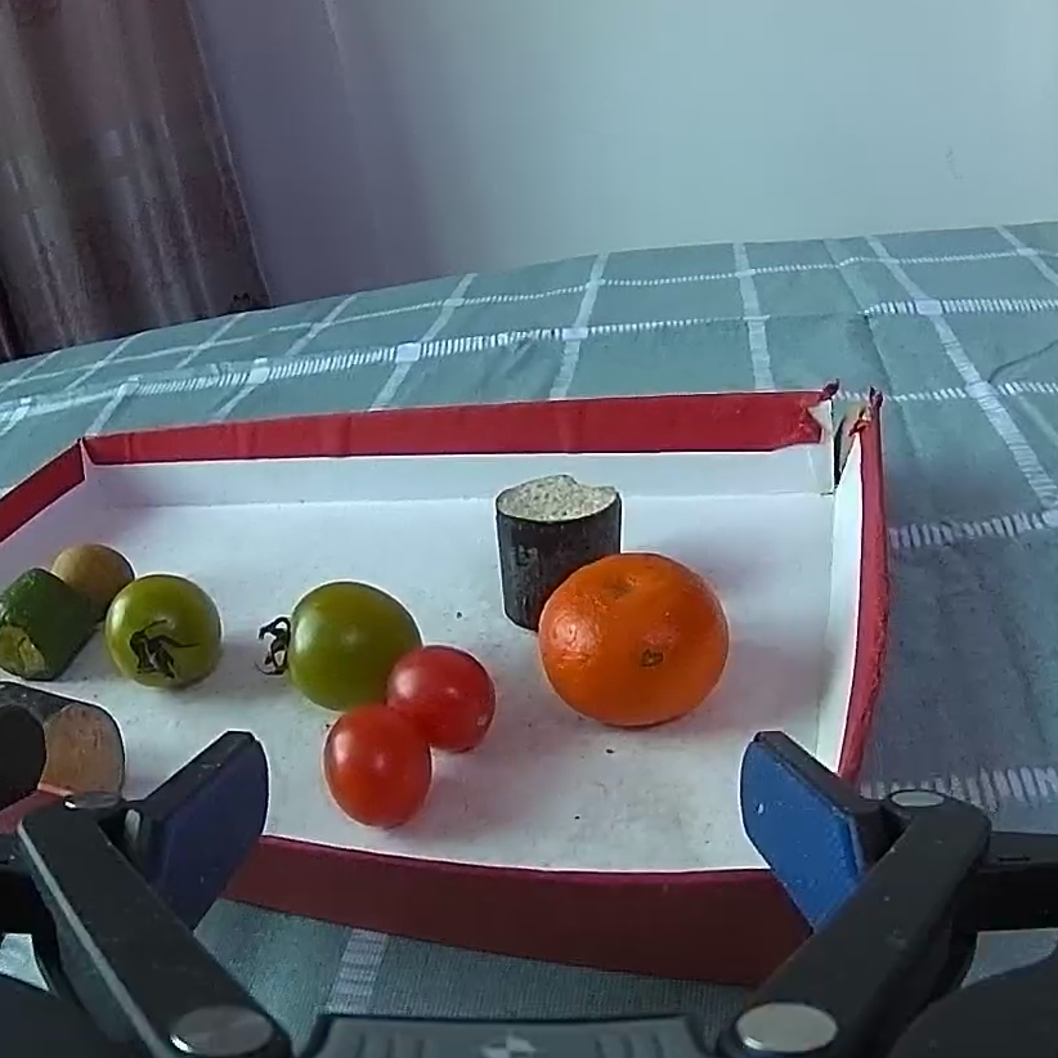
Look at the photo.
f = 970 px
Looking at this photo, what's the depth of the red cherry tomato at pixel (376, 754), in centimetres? 20.9 centimetres.
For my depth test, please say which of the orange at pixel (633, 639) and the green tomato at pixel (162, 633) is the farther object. The green tomato.
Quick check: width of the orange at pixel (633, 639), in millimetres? 45 millimetres.
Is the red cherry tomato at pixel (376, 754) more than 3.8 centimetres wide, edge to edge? No.
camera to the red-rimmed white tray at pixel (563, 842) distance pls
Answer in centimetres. 20.1 centimetres.
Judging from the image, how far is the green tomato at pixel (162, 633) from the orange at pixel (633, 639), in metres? 0.134 metres.
